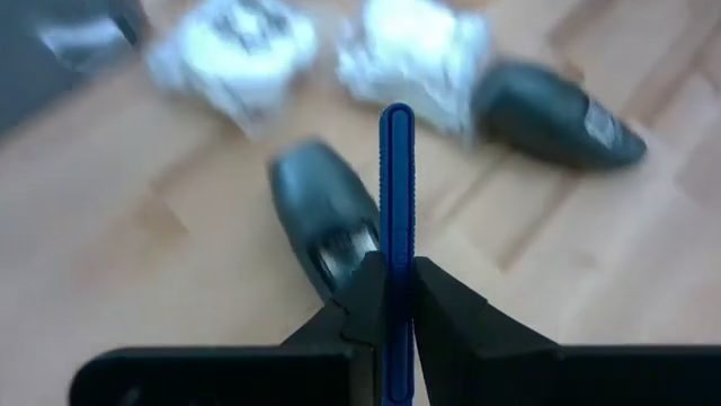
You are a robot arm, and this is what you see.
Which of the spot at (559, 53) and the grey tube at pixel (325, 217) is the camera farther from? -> The spot at (559, 53).
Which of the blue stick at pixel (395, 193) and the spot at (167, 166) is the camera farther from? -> The spot at (167, 166).
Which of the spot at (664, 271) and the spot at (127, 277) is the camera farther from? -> The spot at (664, 271).
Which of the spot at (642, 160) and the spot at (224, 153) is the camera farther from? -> The spot at (642, 160).
